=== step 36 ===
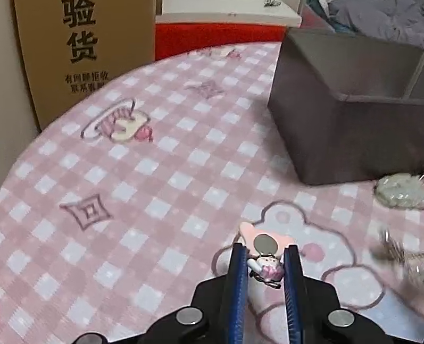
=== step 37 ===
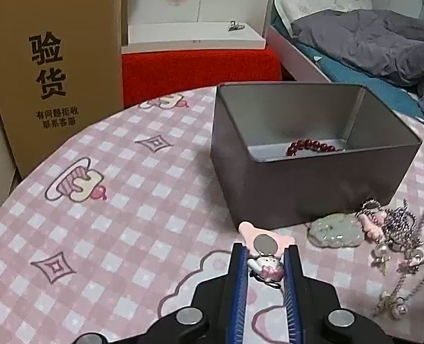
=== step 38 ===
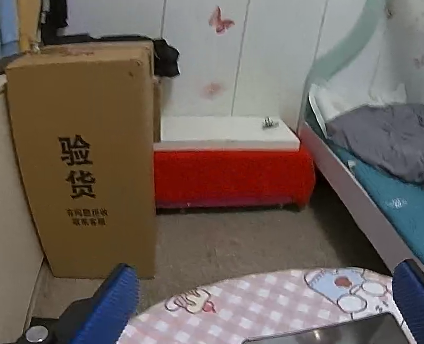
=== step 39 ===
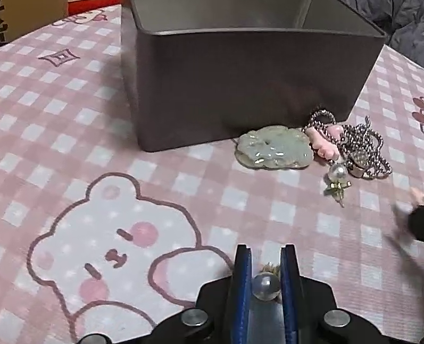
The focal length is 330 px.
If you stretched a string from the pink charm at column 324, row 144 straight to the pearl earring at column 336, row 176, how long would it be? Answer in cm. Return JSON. {"answer_cm": 2.2}
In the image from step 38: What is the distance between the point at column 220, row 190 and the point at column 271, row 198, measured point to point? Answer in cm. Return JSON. {"answer_cm": 25.5}
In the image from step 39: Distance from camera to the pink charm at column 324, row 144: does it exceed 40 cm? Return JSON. {"answer": false}
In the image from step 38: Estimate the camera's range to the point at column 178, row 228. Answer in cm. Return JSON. {"answer_cm": 150.5}
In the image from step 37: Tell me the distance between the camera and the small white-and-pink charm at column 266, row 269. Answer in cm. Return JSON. {"answer_cm": 12.3}
